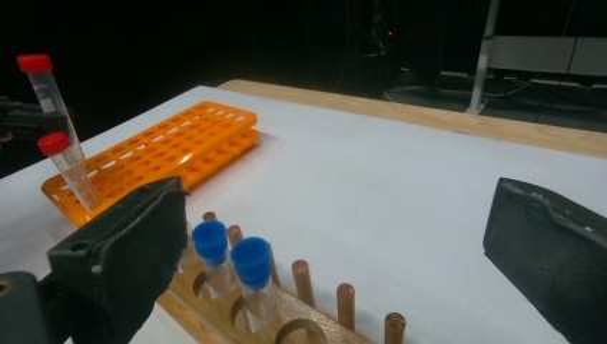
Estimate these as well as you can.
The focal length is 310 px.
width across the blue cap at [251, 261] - 0.014 m.
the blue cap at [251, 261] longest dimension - 0.021 m.
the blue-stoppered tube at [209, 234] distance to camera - 0.148 m.
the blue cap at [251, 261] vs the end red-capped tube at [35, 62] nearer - The blue cap.
